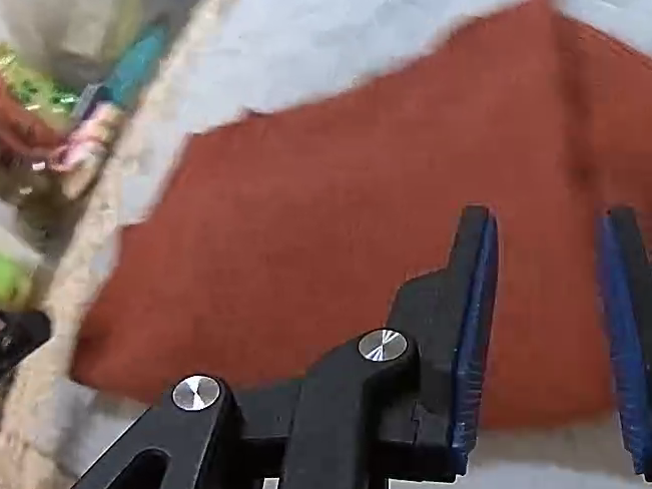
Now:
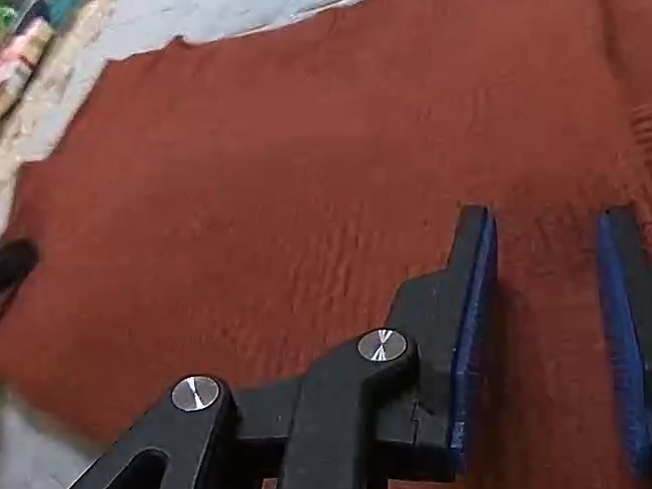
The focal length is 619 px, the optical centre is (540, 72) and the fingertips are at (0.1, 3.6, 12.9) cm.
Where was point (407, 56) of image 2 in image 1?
[431, 107]
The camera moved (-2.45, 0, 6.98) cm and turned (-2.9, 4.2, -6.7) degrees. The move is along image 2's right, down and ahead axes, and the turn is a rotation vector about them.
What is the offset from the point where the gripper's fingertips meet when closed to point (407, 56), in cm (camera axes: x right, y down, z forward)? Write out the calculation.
In image 1: (431, 107)
Lens distortion: too large to triangulate
Depth by eye ≈ 20.4 cm
Right of the camera = (x − centre x) × depth / focal length = (407 − 540) × 20.4 / 619 = -4.4 cm
Down from the camera = (y − centre y) × depth / focal length = (56 − 72) × 20.4 / 619 = -0.5 cm
Offset = (right, down, depth) − fingertips = (-4.4, -0.5, 20.4) − (0.1, 3.6, 12.9) = (-4.5, -4.1, 7.5) cm
If I closed now, would that point be between the fingertips? no
